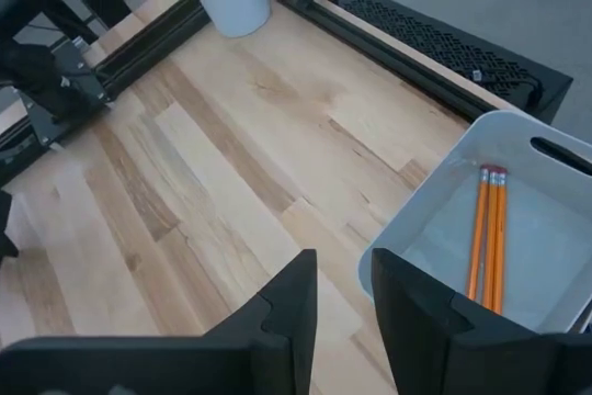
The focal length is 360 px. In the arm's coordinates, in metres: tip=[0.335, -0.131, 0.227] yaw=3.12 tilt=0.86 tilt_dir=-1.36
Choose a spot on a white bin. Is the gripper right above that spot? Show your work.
White bin: at (572, 175)
Going straight down, the gripper lands at: (390, 339)
Gap right in the image ≈ 0.162 m
Gap up in the image ≈ 0.118 m
Image right, in the arm's axes = (cos(yaw), sin(yaw)) = (cos(3.12), sin(3.12)) = (-1.000, 0.022)
Image up, in the arm's axes = (-sin(yaw), cos(yaw)) = (-0.022, -1.000)
Move = gap right × image right + gap up × image up = 0.162 × (-1.000, 0.022) + 0.118 × (-0.022, -1.000) = (-0.165, -0.114) m
Goal = tip + move = (0.335, -0.131) + (-0.165, -0.114) = (0.170, -0.245) m
Distance to move = √((-0.165)² + (-0.114)²) = 0.201 m
Lined up (within 0.02 m)? 0.201 ≥ 0.02, so no
